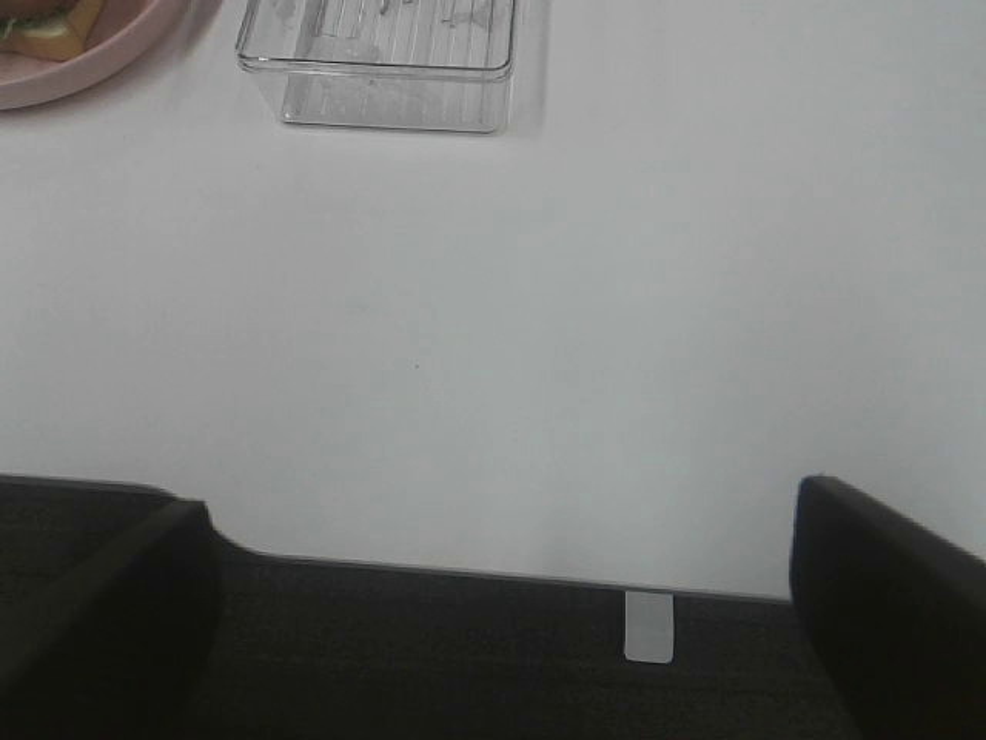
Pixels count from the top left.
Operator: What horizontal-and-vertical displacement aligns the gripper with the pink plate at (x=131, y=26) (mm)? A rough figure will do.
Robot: Left by 182mm, then up by 81mm
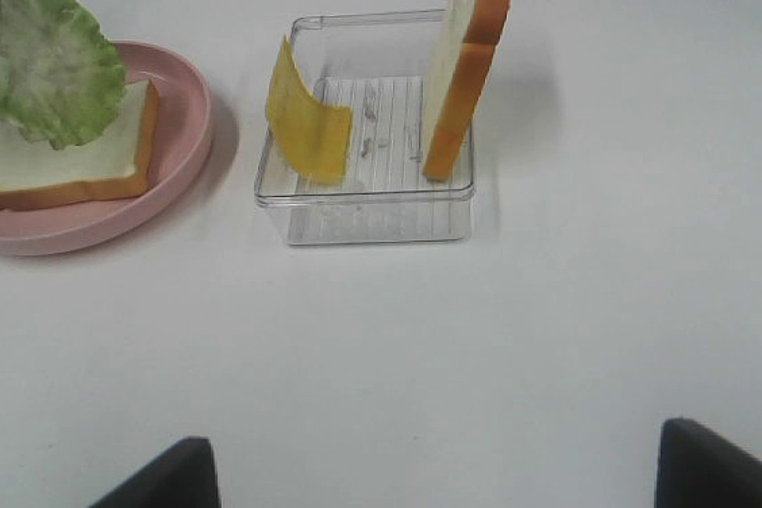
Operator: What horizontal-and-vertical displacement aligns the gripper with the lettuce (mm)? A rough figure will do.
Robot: Left by 228mm, then up by 52mm
